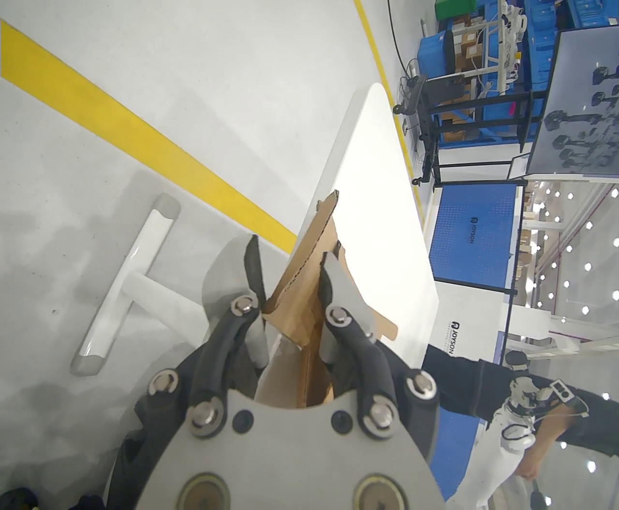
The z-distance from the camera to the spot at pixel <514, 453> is 0.56 m.
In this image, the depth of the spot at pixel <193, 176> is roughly 0.69 m.
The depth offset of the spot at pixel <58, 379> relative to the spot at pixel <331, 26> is -0.61 m.
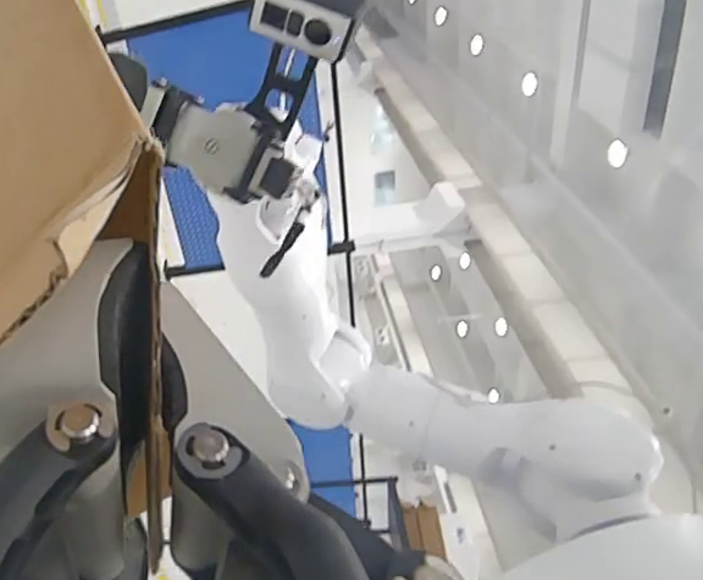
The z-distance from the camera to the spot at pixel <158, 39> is 2.88 m.
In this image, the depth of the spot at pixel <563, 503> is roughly 0.65 m.
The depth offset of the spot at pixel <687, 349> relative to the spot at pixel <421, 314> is -1.65 m.
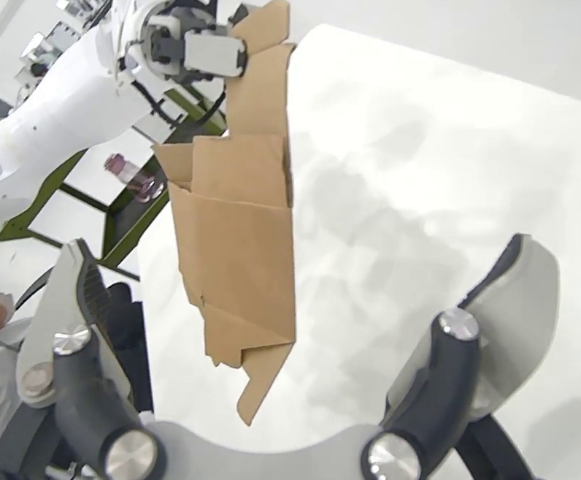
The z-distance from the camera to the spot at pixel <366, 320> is 0.34 m.
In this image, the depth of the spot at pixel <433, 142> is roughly 0.36 m.
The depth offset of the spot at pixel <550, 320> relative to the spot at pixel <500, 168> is -0.23 m.
